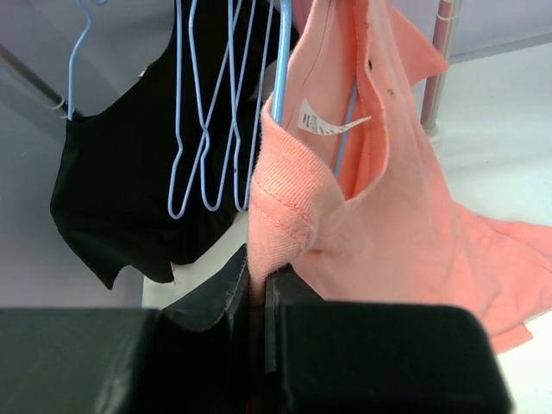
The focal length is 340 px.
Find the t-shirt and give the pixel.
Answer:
[388,216]

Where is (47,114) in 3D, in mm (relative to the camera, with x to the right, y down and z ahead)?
(-337, -146, 498)

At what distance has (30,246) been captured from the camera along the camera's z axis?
1.431 feet

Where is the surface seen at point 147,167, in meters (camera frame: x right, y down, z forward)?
(-0.162, -0.058, 0.438)

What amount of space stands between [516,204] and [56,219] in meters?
0.635

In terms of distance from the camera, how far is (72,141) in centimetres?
35.0

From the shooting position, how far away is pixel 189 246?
1.972 feet

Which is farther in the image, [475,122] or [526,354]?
[475,122]

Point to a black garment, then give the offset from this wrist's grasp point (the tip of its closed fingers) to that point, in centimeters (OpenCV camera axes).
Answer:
(113,191), offset (-18.7, -4.2, 25.7)

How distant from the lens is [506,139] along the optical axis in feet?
1.844

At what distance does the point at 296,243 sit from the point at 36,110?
531 mm

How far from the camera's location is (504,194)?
0.530m

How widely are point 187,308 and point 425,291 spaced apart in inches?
15.36

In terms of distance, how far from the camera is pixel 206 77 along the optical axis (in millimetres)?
472

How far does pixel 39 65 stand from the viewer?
0.506m

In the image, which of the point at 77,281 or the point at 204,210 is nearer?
the point at 77,281

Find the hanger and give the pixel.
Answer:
(278, 86)

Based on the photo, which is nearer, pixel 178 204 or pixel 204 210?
pixel 178 204

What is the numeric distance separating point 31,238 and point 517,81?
2.690ft

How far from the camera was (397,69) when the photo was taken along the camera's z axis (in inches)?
10.77
